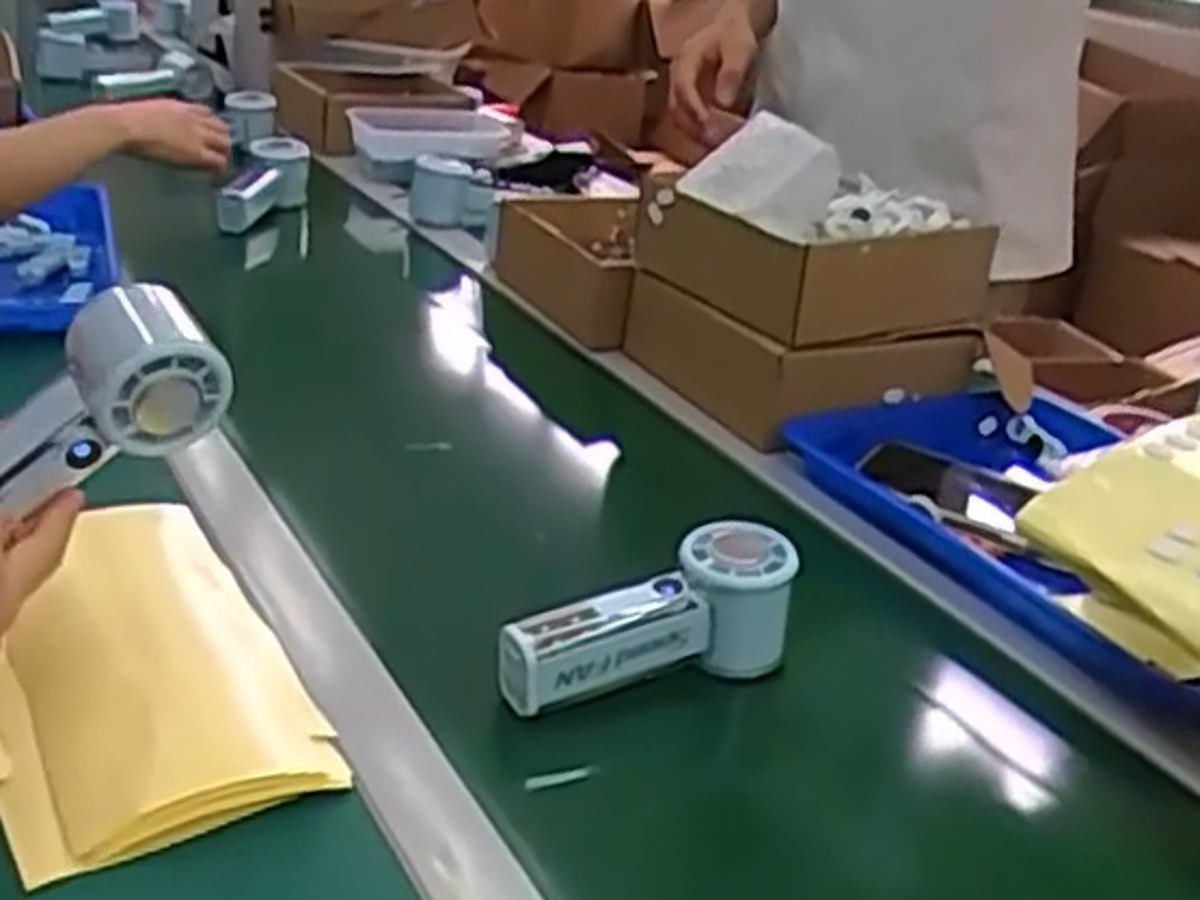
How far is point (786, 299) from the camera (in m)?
0.93
